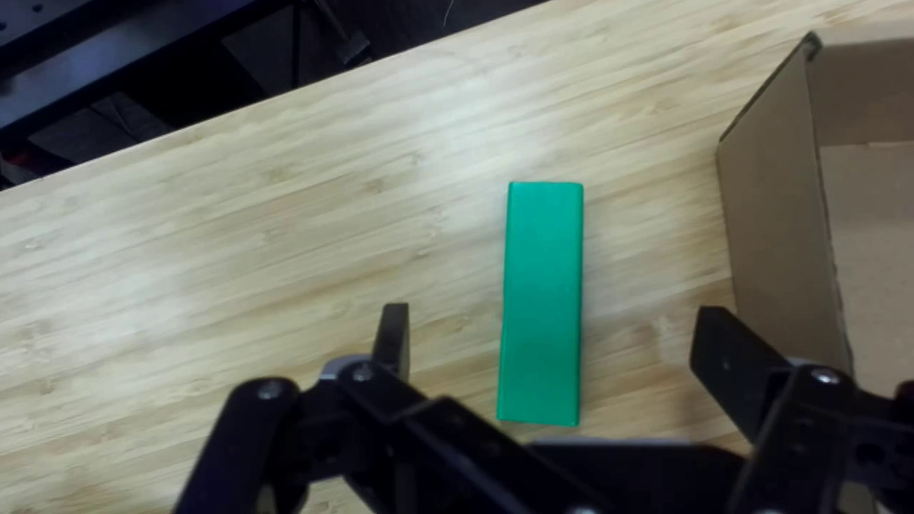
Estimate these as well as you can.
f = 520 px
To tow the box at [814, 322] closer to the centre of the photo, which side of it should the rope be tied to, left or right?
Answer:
Left
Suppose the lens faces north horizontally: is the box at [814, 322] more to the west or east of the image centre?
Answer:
East
